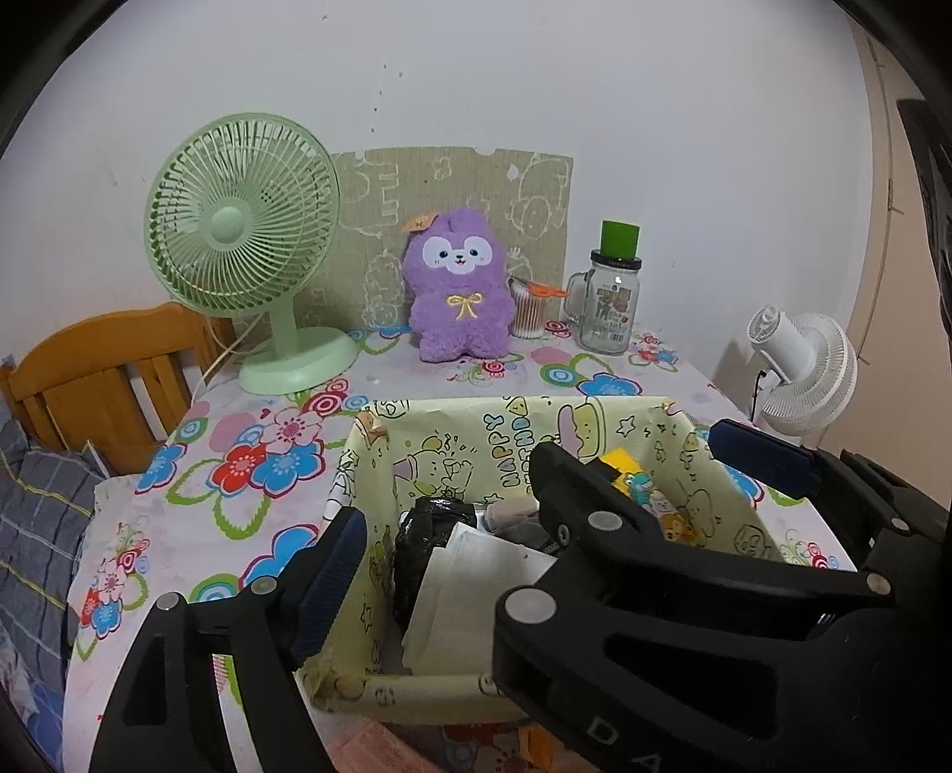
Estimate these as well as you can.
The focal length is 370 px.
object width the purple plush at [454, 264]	12.1 centimeters.
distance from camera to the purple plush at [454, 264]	43.0 centimeters.
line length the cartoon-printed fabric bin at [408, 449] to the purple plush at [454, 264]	30.1 centimeters.
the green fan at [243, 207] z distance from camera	23.6 centimeters.
